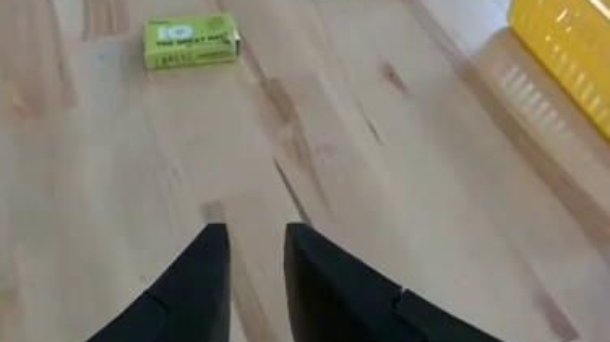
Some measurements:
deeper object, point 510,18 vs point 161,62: point 510,18
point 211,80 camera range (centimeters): 29.1
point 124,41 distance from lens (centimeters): 30.0
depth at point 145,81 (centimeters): 28.5
